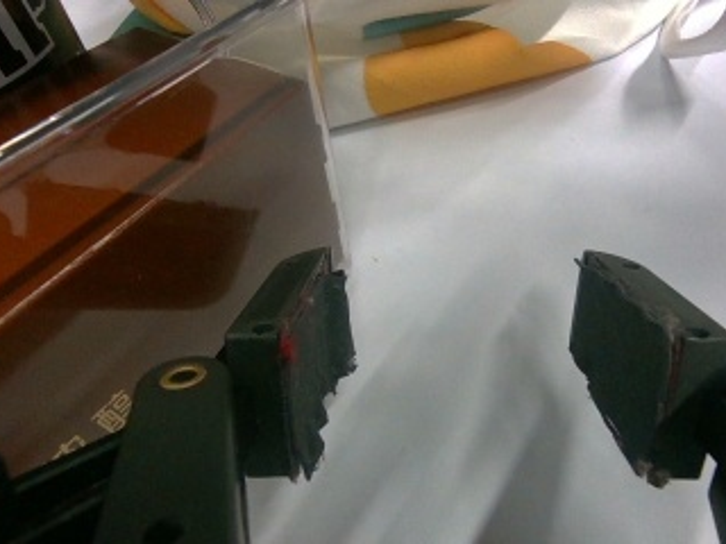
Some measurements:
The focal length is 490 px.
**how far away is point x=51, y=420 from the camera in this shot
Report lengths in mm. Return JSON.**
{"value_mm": 80}

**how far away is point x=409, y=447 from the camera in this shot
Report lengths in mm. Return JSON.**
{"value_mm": 110}

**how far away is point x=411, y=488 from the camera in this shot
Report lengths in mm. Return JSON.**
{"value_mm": 105}

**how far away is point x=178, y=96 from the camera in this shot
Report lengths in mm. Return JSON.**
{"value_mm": 91}

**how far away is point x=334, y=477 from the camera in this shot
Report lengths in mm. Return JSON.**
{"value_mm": 109}

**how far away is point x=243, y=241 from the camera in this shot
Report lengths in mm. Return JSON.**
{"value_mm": 101}

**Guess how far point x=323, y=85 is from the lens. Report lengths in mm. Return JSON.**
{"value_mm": 171}

